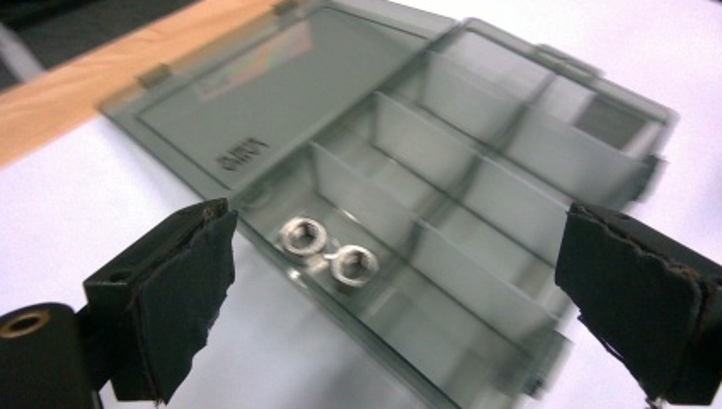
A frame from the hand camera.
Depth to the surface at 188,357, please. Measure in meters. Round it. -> About 0.07 m
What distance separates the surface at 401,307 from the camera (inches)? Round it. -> About 7 in
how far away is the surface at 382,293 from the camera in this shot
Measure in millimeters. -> About 176 mm
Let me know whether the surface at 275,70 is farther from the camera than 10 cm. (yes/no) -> Yes
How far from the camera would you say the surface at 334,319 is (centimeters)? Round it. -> About 17 cm
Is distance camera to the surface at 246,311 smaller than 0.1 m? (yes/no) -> No
